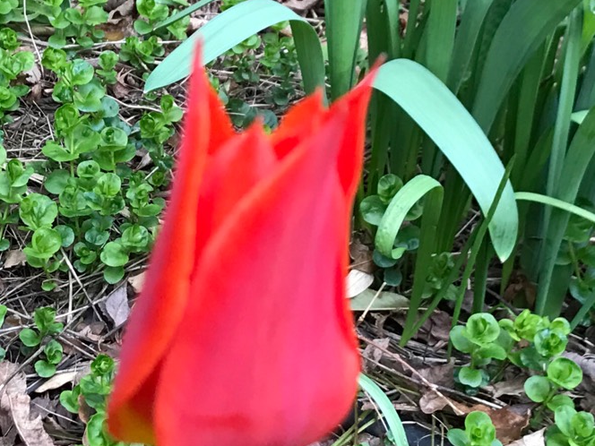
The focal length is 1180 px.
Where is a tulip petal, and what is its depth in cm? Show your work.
Position in the image: (167, 268)
Edge pixels: (124, 440), (202, 66)
Size in pixels = √((202 - 124)² + (440 - 66)²) = 382 px
Actual size ≈ 5.9 cm
Distance = focal length × actual size / size in pixels = 1180 × 5.9 / 382 = 18.2 cm
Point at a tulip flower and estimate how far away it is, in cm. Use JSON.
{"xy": [247, 291], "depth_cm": 17.9}
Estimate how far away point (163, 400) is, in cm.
18.2
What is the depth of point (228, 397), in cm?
18.2
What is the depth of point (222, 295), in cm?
17.9
